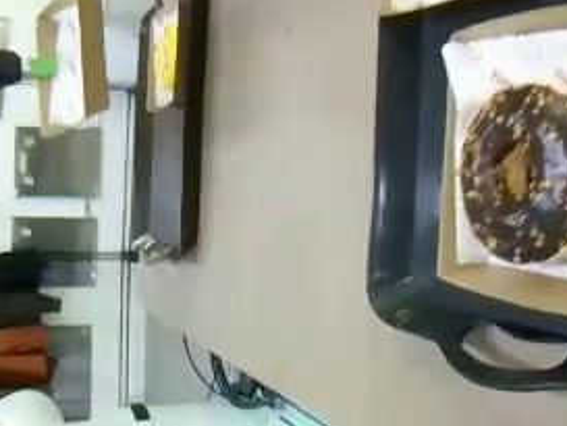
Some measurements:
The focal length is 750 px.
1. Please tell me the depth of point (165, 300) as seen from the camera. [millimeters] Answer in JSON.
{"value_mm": 1103}
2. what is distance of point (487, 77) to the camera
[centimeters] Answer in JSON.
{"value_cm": 41.0}
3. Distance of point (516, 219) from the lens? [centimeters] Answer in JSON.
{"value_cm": 38.0}
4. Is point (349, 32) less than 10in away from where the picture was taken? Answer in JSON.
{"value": false}
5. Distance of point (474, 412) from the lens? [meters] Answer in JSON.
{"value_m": 0.456}
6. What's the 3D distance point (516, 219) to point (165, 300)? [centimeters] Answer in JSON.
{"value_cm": 79.1}
